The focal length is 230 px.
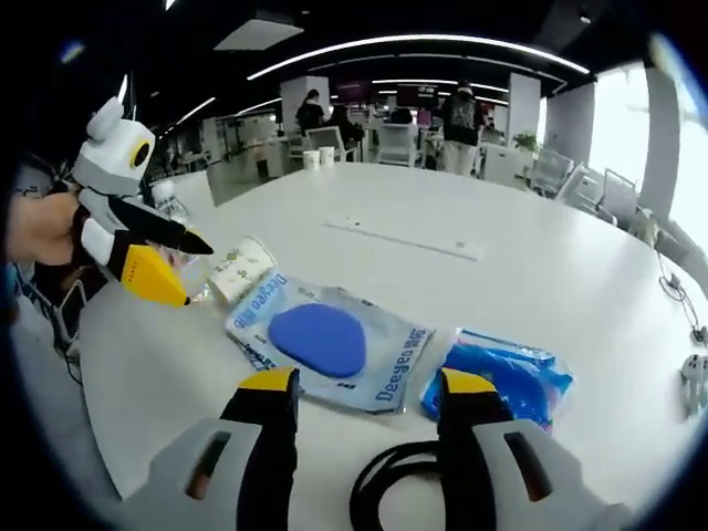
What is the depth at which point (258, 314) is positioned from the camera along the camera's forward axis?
24.9cm

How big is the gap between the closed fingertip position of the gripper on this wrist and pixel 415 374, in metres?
0.09

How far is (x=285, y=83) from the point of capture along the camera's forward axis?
3.96 meters

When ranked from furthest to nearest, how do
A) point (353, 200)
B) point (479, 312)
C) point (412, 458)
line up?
point (353, 200)
point (479, 312)
point (412, 458)

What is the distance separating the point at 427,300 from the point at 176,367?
1.052 ft

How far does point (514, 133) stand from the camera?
3726mm

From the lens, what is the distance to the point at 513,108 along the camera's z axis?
3.42 meters

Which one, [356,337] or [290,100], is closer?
[356,337]

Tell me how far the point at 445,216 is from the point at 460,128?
2.16 meters

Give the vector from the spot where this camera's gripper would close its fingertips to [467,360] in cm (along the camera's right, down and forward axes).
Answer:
(7.2, 1.9, 4.1)

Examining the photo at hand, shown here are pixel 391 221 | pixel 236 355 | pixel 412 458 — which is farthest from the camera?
pixel 391 221

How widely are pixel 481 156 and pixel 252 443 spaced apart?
3060 millimetres

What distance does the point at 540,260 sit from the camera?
33.9cm

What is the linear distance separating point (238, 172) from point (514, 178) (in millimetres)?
5117

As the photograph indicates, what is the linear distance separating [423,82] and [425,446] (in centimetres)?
570.2

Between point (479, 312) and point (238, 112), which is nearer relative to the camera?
point (479, 312)

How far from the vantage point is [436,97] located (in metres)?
2.40

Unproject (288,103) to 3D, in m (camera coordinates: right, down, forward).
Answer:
(-1.836, -3.966, 4.287)

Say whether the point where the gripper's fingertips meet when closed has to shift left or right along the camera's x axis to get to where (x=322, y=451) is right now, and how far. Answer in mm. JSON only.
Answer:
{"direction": "left", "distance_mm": 45}

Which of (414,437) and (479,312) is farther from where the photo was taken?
(479,312)

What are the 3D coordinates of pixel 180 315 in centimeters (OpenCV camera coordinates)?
(-26.6, 6.6, 25.4)

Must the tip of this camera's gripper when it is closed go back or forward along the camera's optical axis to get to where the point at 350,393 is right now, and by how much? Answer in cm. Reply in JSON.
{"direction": "forward", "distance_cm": 5.0}

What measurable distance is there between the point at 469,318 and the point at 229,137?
5994mm

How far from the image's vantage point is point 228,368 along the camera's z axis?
0.20 meters

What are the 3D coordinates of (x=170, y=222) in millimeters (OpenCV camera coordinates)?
(-206, -50, 179)

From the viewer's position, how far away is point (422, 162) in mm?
2714

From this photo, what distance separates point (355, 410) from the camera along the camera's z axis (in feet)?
0.56
